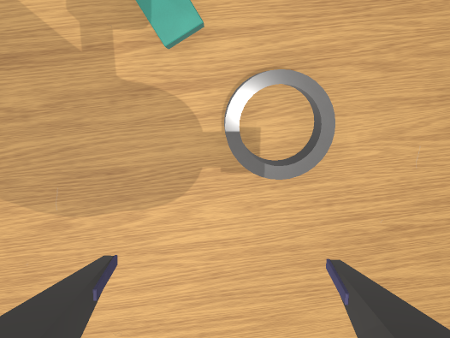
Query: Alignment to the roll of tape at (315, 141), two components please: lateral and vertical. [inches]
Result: right by 3.4 / up by 0.5
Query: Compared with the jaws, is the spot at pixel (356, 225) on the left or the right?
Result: right
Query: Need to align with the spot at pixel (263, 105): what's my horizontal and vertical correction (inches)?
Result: right by 1.5 / up by 1.8
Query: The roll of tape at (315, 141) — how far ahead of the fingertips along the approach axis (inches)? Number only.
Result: 7.9
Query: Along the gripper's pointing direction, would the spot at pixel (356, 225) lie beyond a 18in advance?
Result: no
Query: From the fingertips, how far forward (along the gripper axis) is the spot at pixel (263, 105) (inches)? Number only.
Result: 8.5
